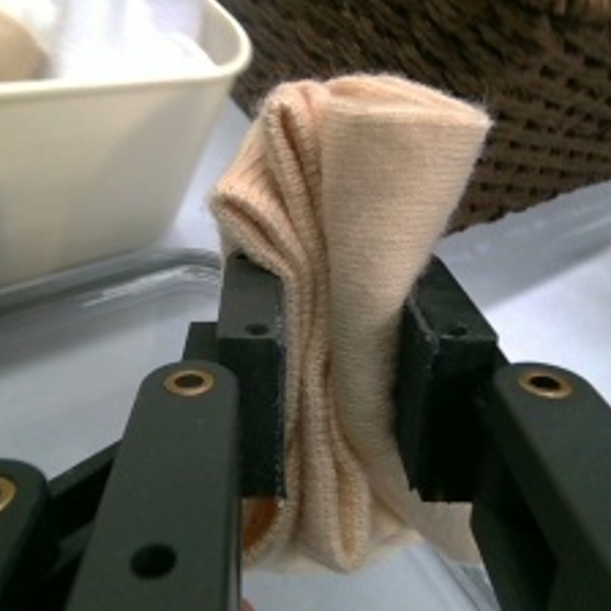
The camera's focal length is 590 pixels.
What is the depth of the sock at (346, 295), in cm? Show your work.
Real size: about 7.9 cm
Opposite edges: (340, 568), (352, 78)
Apparent size = sqrt((352 - 340)^2 + (568 - 78)^2) = 490 px
Distance = focal length * real size / apparent size = 590 * 7.9 / 490 = 9.5 cm
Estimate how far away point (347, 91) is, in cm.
8.9
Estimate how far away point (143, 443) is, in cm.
6.1
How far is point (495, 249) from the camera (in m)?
0.288
